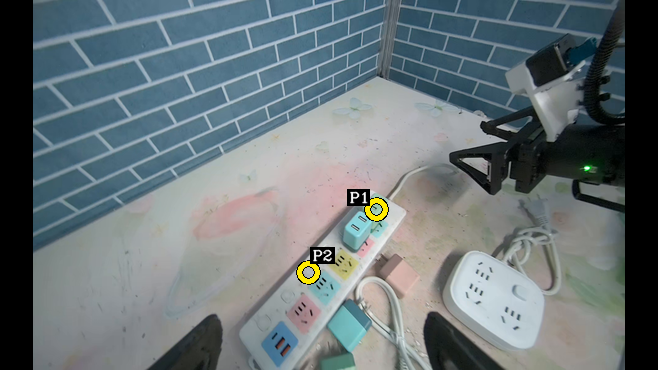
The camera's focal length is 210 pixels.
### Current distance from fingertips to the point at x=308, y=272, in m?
Approx. 0.222 m

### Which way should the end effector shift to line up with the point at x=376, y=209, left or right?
Right

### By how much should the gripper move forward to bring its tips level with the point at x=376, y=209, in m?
Approx. 0.211 m

